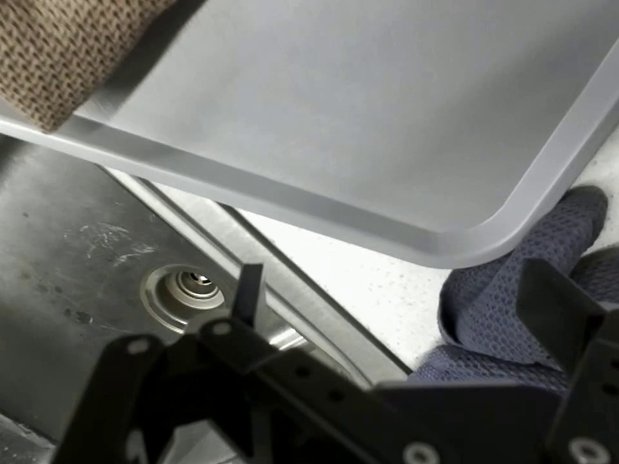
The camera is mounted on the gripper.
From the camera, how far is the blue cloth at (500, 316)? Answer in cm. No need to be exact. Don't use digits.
thirty centimetres
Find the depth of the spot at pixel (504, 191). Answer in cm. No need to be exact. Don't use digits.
thirty centimetres
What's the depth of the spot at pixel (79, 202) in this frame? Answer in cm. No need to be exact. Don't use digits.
fifty centimetres
